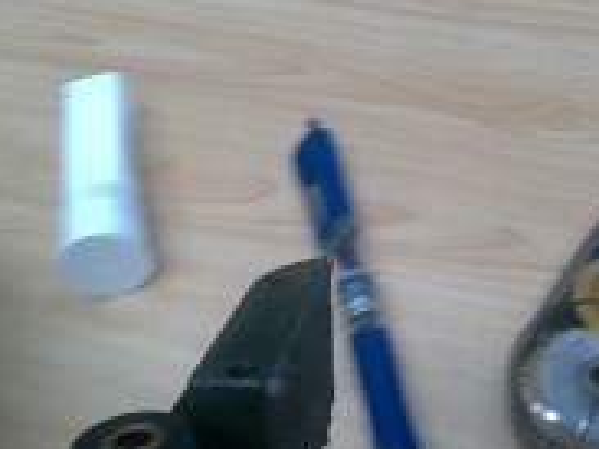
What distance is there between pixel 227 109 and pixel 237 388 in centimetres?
22.4

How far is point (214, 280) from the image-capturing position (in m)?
0.230

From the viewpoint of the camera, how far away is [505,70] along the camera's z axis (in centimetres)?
27.3

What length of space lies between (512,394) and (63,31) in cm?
26.3

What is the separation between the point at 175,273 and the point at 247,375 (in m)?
0.163

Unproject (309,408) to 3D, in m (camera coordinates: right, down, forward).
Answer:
(0.001, 0.023, 0.088)

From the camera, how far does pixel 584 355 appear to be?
0.171m

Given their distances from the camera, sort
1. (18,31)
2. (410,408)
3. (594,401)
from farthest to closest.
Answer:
(18,31) → (410,408) → (594,401)

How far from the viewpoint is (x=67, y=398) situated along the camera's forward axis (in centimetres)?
21.2

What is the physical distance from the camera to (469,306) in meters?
0.204

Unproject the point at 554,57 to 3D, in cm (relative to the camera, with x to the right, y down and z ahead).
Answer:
(10.1, -6.6, 27.4)

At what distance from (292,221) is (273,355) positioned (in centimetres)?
16.4

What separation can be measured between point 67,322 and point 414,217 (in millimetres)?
112

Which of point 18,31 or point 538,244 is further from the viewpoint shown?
point 18,31

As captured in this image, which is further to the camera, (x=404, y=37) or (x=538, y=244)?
(x=404, y=37)

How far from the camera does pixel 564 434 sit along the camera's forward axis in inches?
6.39

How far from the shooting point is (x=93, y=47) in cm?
33.2

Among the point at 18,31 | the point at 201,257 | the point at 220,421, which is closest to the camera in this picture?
the point at 220,421

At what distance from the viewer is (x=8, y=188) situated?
0.278 meters

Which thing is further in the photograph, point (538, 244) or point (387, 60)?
point (387, 60)

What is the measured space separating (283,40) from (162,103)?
57mm

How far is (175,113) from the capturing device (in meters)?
0.291

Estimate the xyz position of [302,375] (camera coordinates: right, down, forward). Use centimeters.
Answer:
(0.1, 1.8, 8.4)
